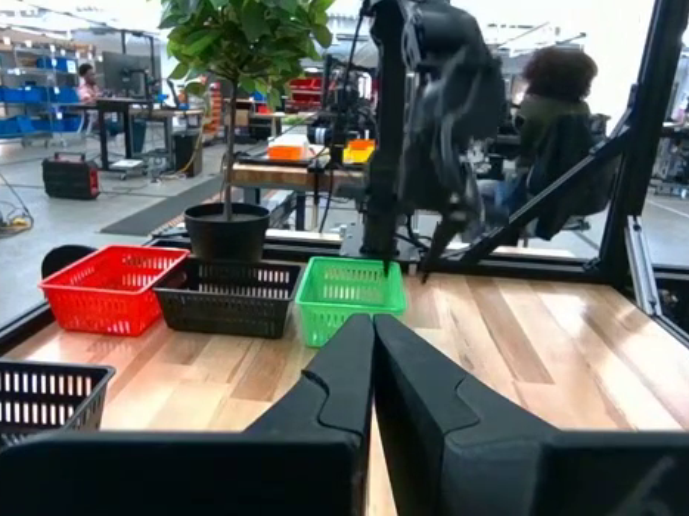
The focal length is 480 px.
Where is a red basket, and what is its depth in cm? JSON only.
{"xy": [104, 302], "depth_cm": 51.4}
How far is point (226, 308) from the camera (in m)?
0.53
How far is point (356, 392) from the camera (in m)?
0.07
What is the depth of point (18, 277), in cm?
276.2
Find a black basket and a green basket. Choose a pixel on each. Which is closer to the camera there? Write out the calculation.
Black basket: pixel (222, 297), depth ~ 52.6 cm
Green basket: pixel (347, 288), depth ~ 66.1 cm
Comparison: 52.6 < 66.1
Answer: black basket
